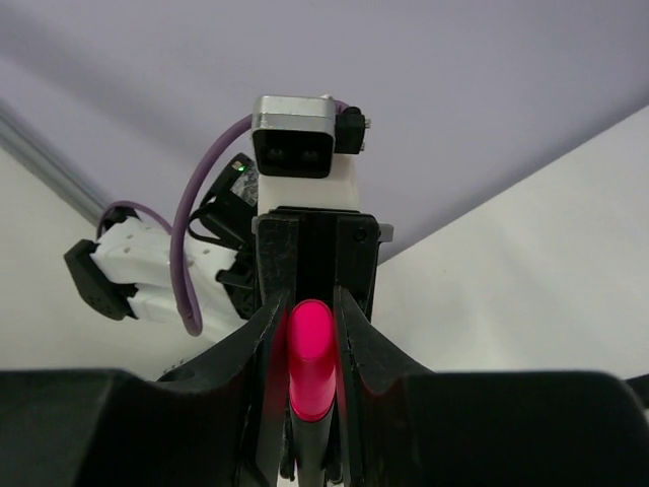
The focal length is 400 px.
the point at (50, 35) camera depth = 0.56 meters.
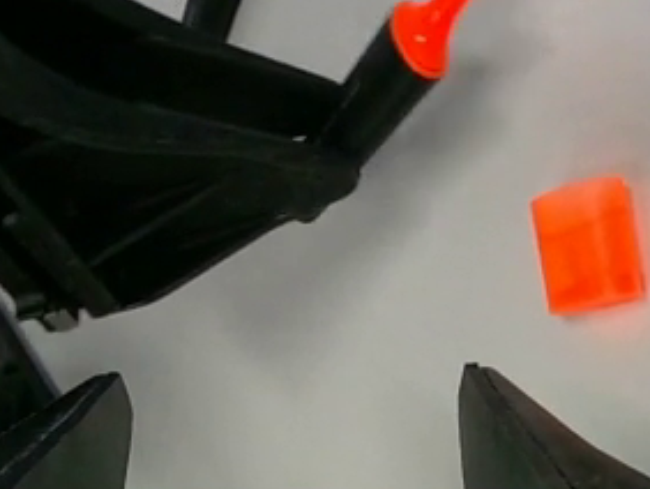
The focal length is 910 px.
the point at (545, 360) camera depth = 0.25 meters.
